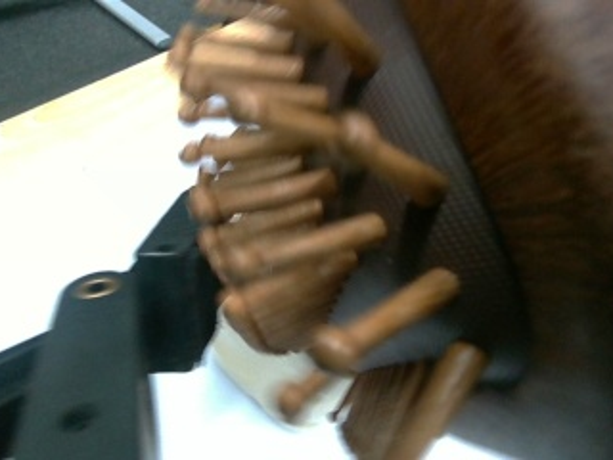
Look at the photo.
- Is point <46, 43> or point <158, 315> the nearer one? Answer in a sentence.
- Point <158, 315> is in front.
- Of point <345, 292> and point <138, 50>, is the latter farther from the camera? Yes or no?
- Yes.
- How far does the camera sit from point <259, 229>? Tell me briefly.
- Estimated at 74 mm.
